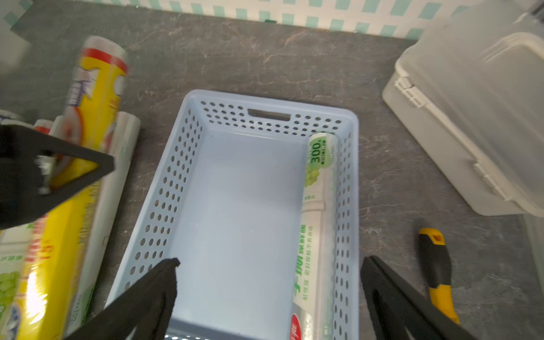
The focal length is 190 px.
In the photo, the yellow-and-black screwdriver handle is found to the right of the gripper.
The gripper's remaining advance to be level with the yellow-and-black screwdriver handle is 0.11 meters.
